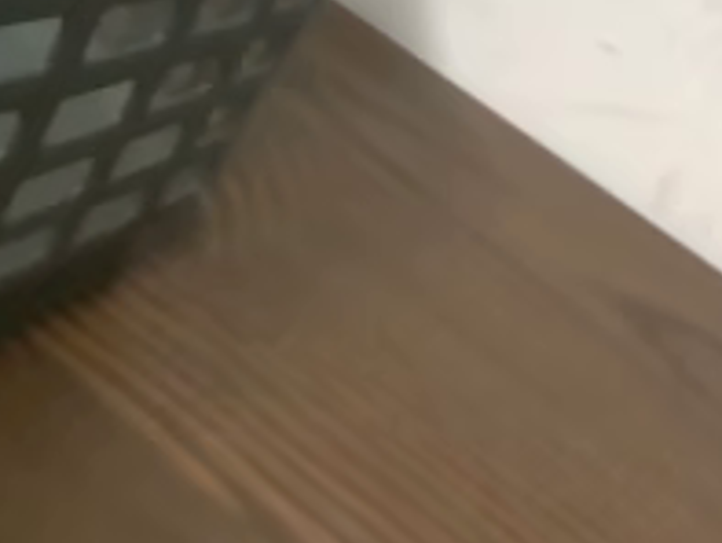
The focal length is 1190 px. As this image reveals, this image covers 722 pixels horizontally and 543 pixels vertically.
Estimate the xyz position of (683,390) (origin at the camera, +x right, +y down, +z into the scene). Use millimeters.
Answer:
(135, 50, 486)

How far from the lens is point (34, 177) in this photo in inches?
10.45

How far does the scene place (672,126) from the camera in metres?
0.593

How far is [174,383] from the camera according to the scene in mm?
354

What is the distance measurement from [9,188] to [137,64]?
0.124 feet

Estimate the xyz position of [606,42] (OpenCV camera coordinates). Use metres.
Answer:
(0.122, -0.112, 0.595)

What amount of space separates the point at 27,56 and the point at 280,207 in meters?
0.230

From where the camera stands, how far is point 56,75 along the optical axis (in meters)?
0.239

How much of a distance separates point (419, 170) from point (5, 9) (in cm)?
33.4

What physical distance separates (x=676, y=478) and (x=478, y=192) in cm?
17.1

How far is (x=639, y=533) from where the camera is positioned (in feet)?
1.301

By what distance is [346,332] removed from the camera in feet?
1.356

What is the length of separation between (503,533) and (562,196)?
0.251 metres

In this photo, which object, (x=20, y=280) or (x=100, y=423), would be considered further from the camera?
(x=100, y=423)

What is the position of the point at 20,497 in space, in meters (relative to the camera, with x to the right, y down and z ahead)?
(-0.084, 0.056, 0.297)

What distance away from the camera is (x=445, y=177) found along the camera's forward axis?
53.9 centimetres

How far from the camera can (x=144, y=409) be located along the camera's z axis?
1.117ft

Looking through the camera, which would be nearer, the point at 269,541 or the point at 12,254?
the point at 12,254

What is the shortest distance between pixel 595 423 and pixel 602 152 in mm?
215

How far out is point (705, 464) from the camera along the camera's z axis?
1.476 feet
